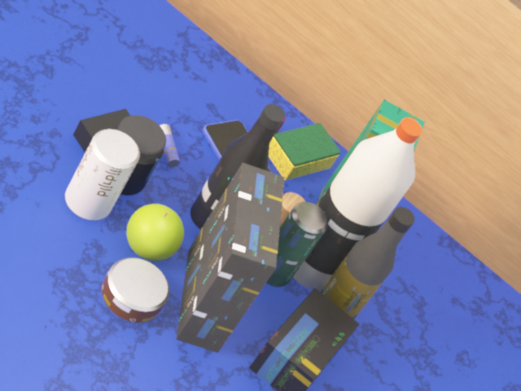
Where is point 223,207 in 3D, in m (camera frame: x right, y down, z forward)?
(-0.048, 0.015, 2.288)

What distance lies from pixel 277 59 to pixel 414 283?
553 millimetres

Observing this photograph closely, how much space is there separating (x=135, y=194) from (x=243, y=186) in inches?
9.26

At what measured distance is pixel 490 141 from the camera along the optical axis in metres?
2.762

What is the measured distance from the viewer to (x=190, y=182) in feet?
8.154

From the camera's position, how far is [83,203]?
2341 mm

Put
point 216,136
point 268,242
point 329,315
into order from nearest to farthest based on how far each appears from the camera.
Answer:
point 268,242 < point 329,315 < point 216,136

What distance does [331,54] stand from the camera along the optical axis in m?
2.847

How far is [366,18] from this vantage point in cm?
277.4

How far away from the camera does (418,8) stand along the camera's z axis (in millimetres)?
2711

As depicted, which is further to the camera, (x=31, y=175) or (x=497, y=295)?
(x=497, y=295)

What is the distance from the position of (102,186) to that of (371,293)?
0.387 m

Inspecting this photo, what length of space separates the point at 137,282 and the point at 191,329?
93 millimetres

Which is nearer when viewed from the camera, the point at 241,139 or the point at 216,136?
the point at 241,139

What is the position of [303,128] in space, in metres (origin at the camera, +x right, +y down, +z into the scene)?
(0.063, -0.099, 2.587)

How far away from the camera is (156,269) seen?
2315 mm

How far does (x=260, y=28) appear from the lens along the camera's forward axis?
2.902 m
